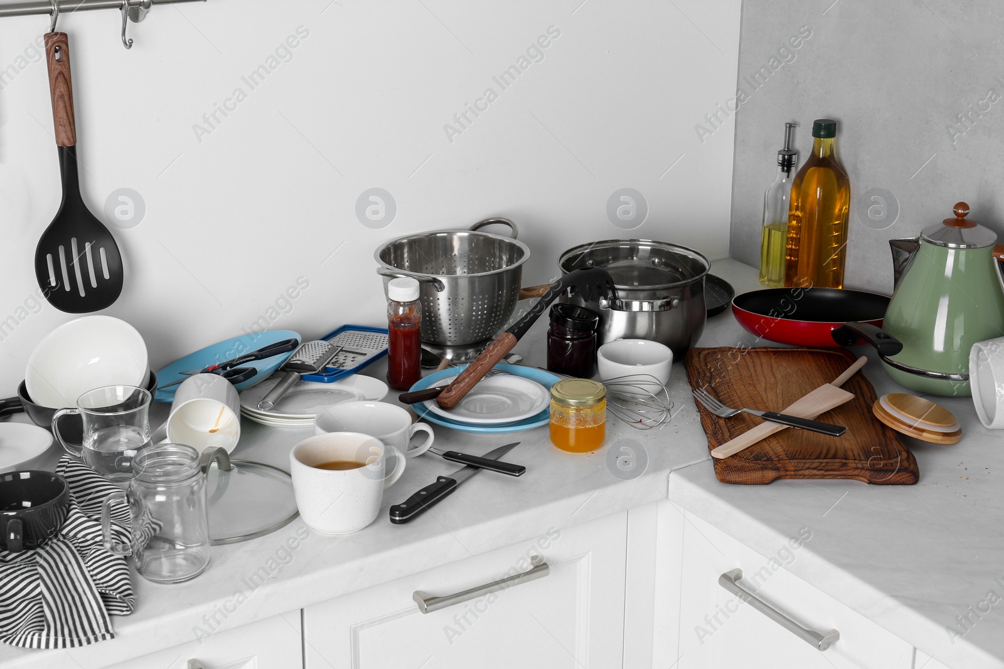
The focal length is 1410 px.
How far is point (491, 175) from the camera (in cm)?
206.9
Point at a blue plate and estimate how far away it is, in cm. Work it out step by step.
Position in the image: (487, 429)
Edges: (411, 404), (557, 380)
Apparent size = sqrt((557 - 411)^2 + (404 - 380)^2) = 148 px
Physical size ≈ 18.5 cm
Distance from the camera = focal length * physical size / apparent size = 1410 * 18.5 / 148 = 176.2 cm
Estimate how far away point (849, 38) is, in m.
2.046
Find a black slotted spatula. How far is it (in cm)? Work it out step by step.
Position in the image: (73, 227)
Edges: (53, 32), (83, 311)
Apparent size = sqrt((83 - 53)^2 + (311 - 32)^2) = 281 px
Physical size ≈ 34.9 cm
Distance from the camera = focal length * physical size / apparent size = 1410 * 34.9 / 281 = 175.1 cm
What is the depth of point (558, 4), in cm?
204.6
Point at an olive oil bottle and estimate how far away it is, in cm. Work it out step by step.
Position in the image: (818, 215)
Edges: (812, 285), (826, 118)
Apparent size = sqrt((826 - 812)^2 + (285 - 118)^2) = 168 px
Physical size ≈ 25.1 cm
Distance from the camera = focal length * physical size / apparent size = 1410 * 25.1 / 168 = 210.7 cm
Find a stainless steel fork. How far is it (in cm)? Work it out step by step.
Position in the image: (766, 414)
Edges: (694, 396), (846, 431)
Apparent size = sqrt((846 - 694)^2 + (431 - 396)^2) = 156 px
Physical size ≈ 18.8 cm
Distance from the camera = focal length * physical size / apparent size = 1410 * 18.8 / 156 = 169.9 cm
